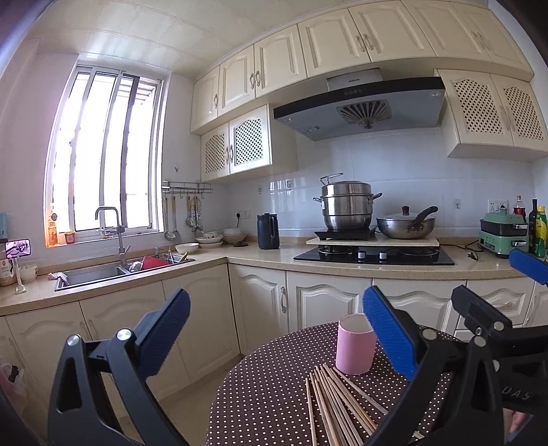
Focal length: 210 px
1. Looking at this photo, what's the depth of the cup located at <355, 345>?
32.9cm
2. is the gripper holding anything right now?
no, the gripper looks empty and isn't holding anything.
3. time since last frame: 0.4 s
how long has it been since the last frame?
it's been 0.4 s since the last frame.
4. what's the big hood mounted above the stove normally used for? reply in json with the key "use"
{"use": "sucking away smoke, steam and cooking smells"}
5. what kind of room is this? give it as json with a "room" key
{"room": "kitchen"}
